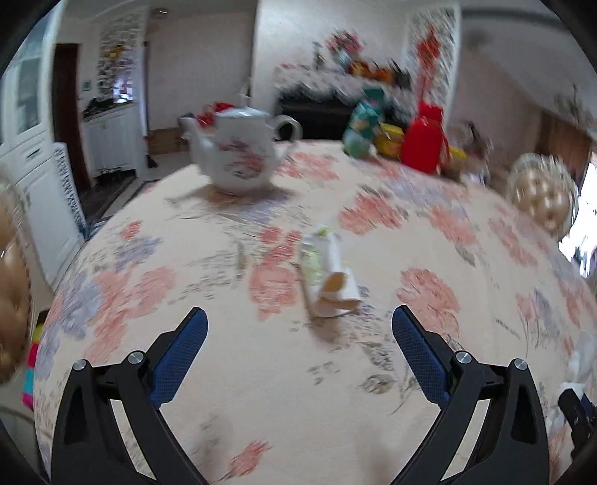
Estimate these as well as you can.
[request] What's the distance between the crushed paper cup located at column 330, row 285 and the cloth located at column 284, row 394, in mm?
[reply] About 94 mm, straight-line.
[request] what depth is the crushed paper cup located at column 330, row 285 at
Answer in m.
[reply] Depth: 0.180 m.
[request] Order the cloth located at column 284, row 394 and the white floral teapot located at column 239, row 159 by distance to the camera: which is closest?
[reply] The nearer one is the cloth.
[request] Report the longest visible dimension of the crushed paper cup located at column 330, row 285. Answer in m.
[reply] I'd put the crushed paper cup located at column 330, row 285 at 0.087 m.
